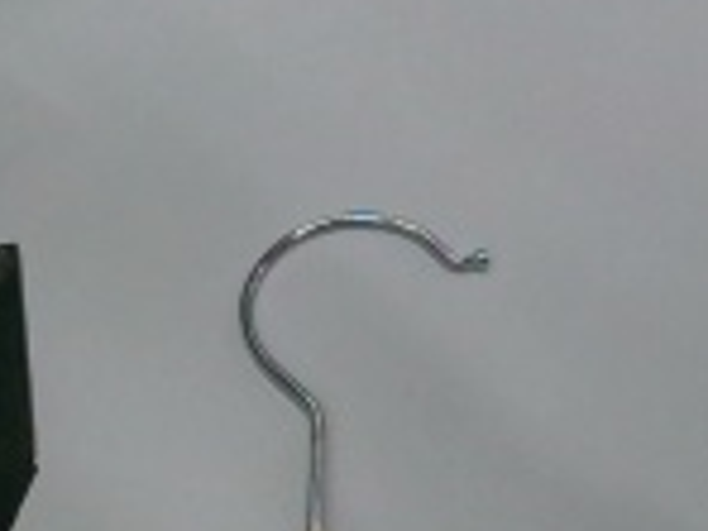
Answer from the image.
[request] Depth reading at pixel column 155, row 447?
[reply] Approx. 19.9 centimetres
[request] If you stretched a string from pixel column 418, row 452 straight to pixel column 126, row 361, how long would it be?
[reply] Approx. 6.3 centimetres
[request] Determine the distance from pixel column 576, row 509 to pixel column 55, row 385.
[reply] Approx. 10.4 centimetres
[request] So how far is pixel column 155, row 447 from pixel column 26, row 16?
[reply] Approx. 14.5 centimetres
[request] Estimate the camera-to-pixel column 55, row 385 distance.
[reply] Approx. 20.9 centimetres
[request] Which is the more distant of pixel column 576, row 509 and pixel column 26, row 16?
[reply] Pixel column 26, row 16
